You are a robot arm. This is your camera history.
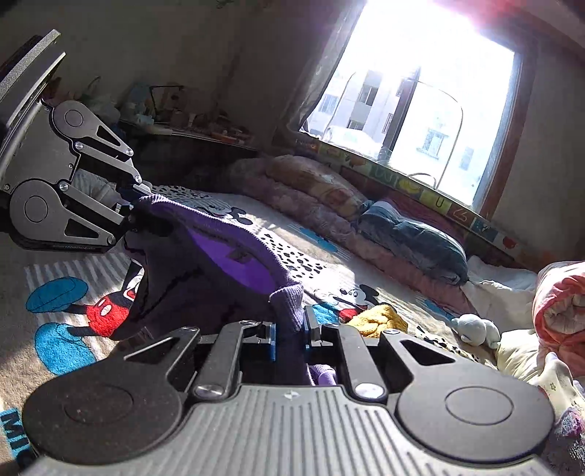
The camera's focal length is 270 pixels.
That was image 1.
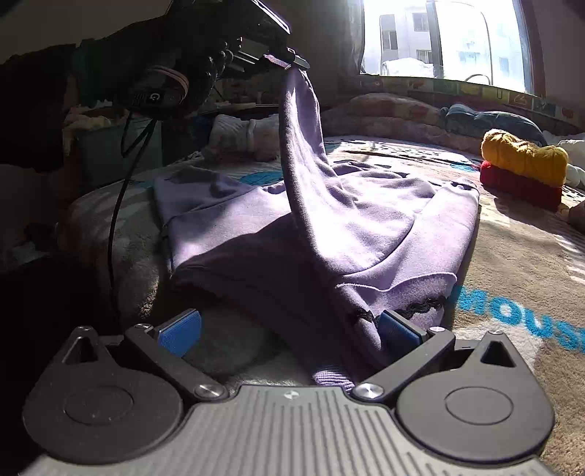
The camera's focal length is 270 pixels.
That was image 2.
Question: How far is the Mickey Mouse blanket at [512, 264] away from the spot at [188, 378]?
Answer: about 1 foot

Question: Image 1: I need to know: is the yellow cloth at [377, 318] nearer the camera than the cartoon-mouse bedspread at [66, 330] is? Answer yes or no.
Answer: no

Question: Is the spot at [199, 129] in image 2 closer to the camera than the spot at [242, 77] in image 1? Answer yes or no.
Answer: yes

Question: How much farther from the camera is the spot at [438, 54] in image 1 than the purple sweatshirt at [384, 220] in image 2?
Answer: 3 feet

